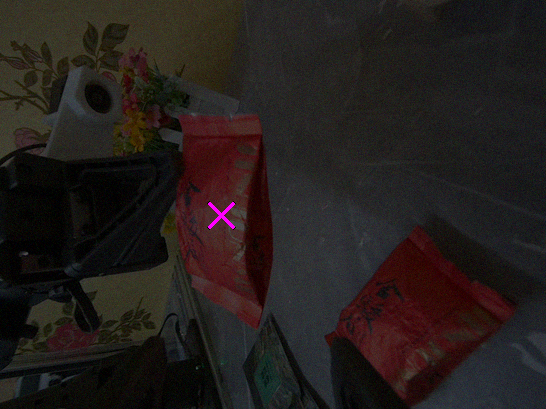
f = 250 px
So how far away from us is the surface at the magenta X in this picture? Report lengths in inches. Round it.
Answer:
Looks like 5 inches.
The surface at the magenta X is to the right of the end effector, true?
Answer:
no
